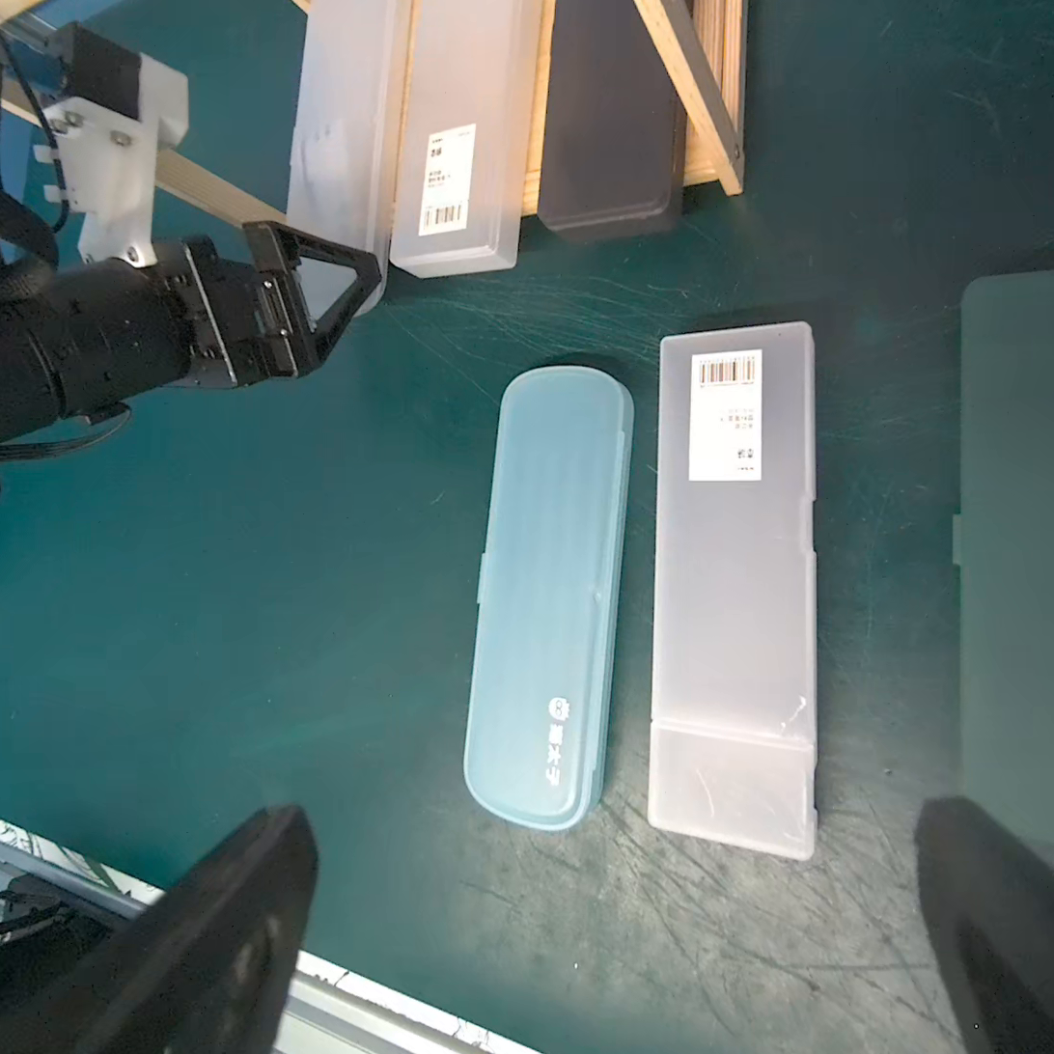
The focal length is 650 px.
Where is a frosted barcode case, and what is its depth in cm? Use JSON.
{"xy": [738, 568], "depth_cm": 28.9}
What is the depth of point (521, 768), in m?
0.325
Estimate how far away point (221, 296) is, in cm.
29.6
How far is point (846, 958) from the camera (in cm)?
27.1
